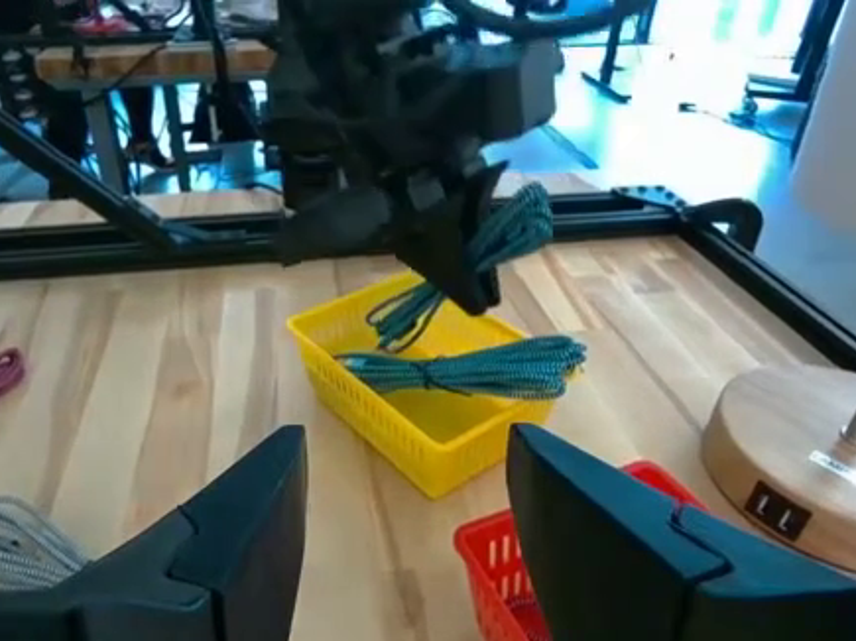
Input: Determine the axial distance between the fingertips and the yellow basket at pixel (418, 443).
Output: Around 205 mm forward.
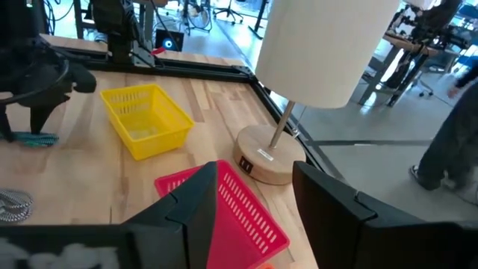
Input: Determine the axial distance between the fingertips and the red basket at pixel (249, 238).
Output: Around 167 mm forward.
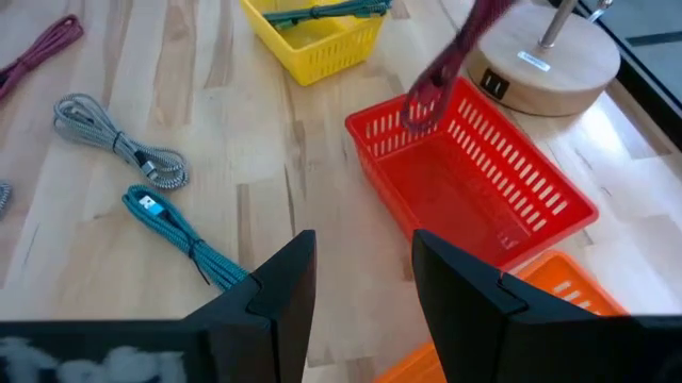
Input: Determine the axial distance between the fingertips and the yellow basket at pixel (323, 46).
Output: Around 257 mm forward.
